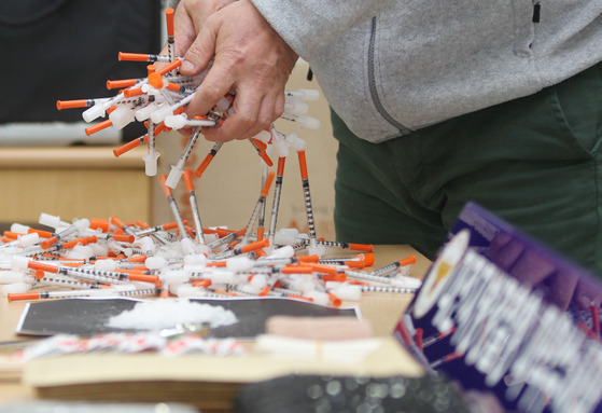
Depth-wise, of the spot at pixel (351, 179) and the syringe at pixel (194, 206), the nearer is the syringe at pixel (194, 206).
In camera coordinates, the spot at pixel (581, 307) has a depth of 89.9 centimeters.
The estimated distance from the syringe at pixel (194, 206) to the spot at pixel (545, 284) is 63.2 centimeters.
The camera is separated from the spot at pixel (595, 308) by 90.5 centimeters.
